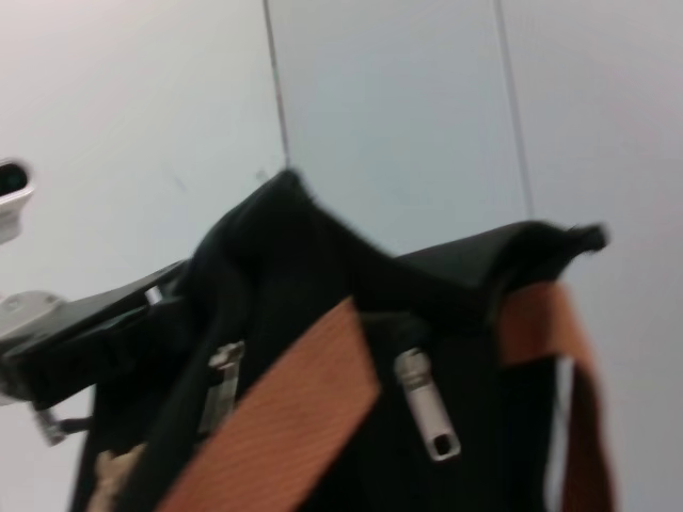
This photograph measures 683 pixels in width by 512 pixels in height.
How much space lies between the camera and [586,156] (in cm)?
54.3

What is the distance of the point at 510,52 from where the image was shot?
595mm

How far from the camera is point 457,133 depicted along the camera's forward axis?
655 millimetres

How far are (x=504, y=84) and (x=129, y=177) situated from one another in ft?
1.528

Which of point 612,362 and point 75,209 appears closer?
point 612,362

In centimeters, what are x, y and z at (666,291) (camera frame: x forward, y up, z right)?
(49.7, -2.6, 24.2)

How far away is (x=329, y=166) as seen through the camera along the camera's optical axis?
834mm

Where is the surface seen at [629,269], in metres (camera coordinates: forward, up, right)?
(0.520, -0.009, 0.224)

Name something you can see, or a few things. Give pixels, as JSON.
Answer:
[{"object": "bag", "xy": [320, 276]}, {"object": "strap", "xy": [287, 416]}]

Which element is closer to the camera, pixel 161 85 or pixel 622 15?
pixel 622 15

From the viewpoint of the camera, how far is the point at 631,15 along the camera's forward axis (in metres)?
0.502

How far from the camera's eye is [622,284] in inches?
20.67

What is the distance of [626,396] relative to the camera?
529 millimetres

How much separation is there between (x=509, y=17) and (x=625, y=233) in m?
0.225

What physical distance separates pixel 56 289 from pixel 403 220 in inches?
16.03

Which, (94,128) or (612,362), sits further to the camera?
(94,128)

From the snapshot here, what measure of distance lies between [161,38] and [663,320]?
678 millimetres

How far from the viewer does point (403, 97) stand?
2.339 feet
